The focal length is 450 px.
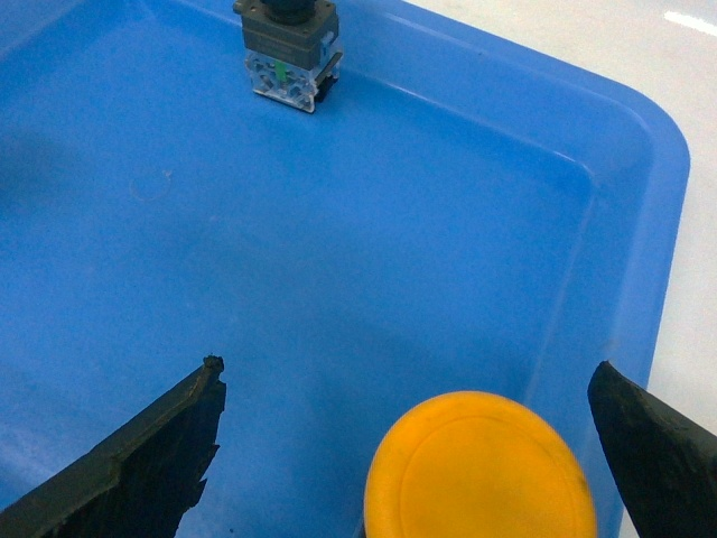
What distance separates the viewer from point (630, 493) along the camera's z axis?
86mm

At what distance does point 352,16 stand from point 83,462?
212 mm

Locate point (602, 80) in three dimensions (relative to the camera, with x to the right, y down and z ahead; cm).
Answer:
(10.4, -8.8, 19.4)

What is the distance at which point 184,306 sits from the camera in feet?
0.536

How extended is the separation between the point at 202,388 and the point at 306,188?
0.394ft

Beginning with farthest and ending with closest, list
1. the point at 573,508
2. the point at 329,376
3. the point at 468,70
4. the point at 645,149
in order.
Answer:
the point at 468,70, the point at 645,149, the point at 329,376, the point at 573,508

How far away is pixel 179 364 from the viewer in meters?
0.153

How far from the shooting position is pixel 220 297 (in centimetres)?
16.6

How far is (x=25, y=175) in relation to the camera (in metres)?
0.187

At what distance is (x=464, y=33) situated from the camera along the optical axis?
0.664 ft

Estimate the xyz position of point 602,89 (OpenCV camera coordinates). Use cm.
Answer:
(10.3, -8.3, 19.2)

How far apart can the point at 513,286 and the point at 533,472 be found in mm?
109

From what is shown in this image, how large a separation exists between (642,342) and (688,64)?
0.207 m

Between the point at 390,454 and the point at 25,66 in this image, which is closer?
the point at 390,454

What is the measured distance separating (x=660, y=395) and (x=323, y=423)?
12.1 centimetres

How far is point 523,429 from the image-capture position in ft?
0.259

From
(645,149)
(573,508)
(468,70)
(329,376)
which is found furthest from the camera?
(468,70)

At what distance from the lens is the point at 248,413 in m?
0.147

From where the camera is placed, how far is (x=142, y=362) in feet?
0.502

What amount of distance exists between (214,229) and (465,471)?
14.0 centimetres

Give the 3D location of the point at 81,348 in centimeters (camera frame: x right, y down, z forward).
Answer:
(-9.8, 2.4, 15.4)

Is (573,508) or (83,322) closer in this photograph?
(573,508)
